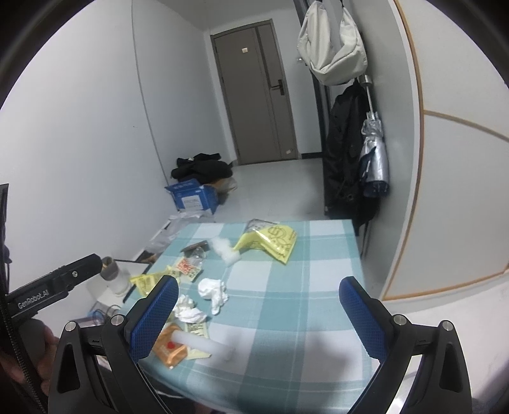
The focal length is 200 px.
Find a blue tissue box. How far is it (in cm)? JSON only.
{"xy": [190, 196], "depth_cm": 140.9}
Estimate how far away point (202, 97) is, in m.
1.816
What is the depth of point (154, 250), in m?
1.040
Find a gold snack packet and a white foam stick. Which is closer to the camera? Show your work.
Gold snack packet: at (276, 239), depth ~ 36.3 cm
White foam stick: at (207, 345), depth ~ 22.7 cm
Compare the depths: 22.7 < 36.3
Closer: white foam stick
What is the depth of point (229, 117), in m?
2.316
